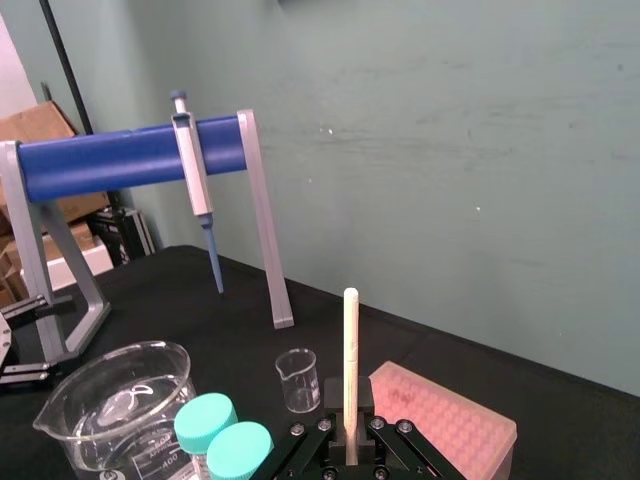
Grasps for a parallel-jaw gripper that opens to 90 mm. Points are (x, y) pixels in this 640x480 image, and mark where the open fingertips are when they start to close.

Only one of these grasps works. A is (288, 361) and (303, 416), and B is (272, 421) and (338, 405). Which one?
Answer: A

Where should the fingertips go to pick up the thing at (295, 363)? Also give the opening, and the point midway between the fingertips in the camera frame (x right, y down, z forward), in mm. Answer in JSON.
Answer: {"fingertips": [[269, 391], [329, 377]], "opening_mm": 61, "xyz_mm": [-24, 138, 390]}

